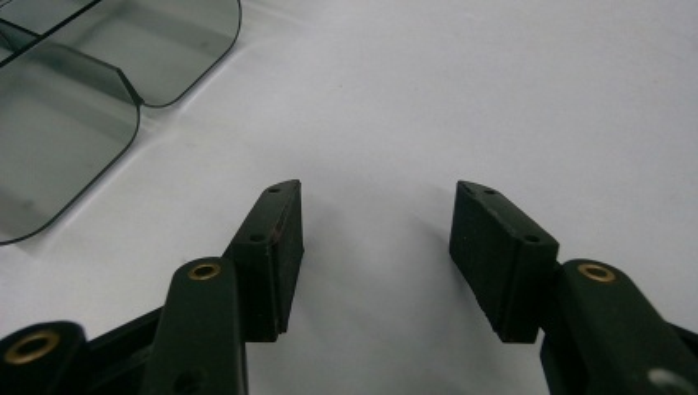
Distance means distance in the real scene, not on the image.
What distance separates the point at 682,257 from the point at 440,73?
104mm

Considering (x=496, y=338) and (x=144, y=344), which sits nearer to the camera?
(x=144, y=344)

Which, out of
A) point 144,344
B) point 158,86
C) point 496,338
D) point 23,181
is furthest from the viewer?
point 158,86

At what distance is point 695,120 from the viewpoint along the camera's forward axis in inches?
5.46

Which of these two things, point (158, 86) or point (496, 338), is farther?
point (158, 86)

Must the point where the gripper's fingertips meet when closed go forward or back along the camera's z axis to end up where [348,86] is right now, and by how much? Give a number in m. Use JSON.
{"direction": "forward", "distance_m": 0.032}

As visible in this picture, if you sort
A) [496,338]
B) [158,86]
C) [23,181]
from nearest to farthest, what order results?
1. [496,338]
2. [23,181]
3. [158,86]

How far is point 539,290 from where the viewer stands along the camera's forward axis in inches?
2.59

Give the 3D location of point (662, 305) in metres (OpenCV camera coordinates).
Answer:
(0.090, 0.031, 0.102)

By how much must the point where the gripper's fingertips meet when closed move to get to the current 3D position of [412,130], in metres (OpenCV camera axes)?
(0.015, -0.031, 0.021)

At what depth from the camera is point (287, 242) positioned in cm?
7.8

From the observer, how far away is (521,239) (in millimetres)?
65

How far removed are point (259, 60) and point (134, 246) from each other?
0.089 metres

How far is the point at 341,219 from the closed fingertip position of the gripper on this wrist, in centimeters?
1.1

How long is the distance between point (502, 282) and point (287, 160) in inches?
3.24

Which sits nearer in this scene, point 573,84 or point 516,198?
point 516,198

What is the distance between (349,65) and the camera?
0.151 meters

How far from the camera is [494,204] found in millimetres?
79

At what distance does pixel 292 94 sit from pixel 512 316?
0.365 ft

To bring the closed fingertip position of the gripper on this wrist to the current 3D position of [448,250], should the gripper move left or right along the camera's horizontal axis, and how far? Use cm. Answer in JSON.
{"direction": "right", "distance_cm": 2.2}

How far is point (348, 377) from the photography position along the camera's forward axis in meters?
0.092

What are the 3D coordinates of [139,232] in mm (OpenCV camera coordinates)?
(-65, 11, 111)

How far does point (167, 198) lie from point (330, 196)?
0.054 m

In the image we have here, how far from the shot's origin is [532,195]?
0.120 m

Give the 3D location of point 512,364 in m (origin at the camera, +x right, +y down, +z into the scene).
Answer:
(0.044, 0.044, 0.094)

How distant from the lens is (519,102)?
14.2 cm

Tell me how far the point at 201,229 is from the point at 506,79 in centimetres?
13.2
